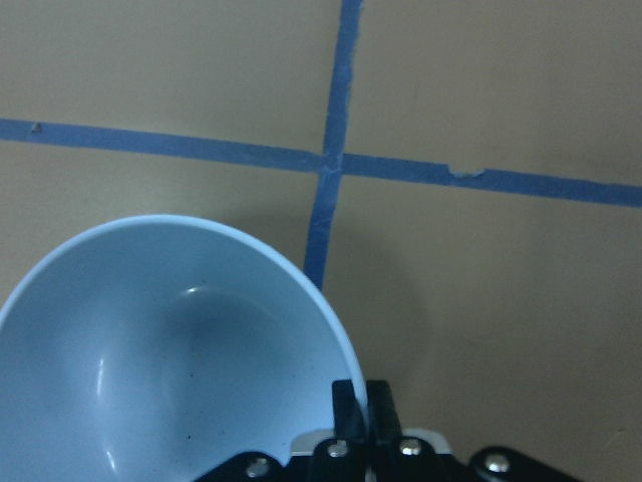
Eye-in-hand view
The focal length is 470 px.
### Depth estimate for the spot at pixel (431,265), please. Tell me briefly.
About 0.216 m from the camera.

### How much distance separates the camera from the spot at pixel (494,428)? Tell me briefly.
About 0.217 m.

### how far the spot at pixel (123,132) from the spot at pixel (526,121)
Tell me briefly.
~0.186 m

